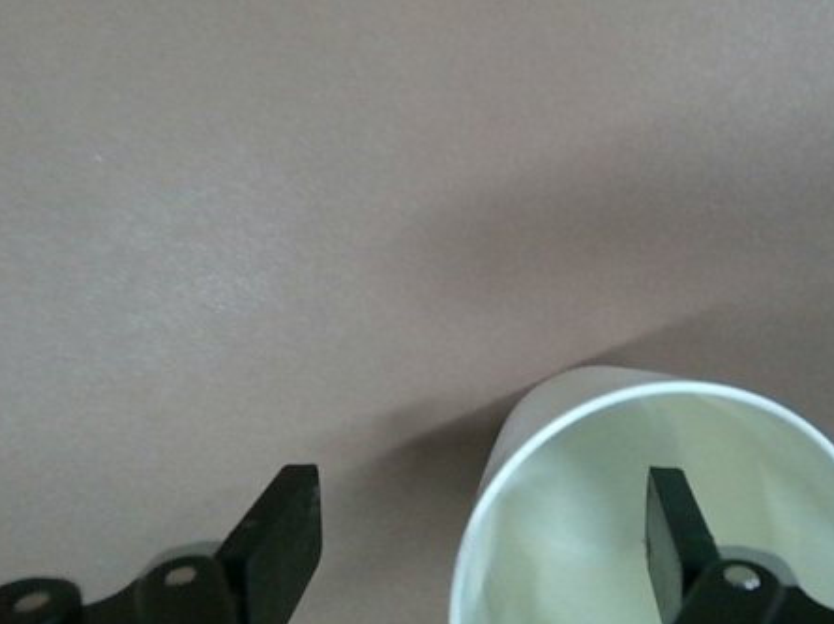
**In which lateral direction, left or right, does the cup at (578, 559) sit relative to the gripper?**
Right.

**how much up/down does the arm need to go, in the gripper frame, to face the cup at (578, 559) straight on**
Down by 2.9 cm.

**I want to know how far the cup at (578, 559) is from the camera.**
20.3 cm.

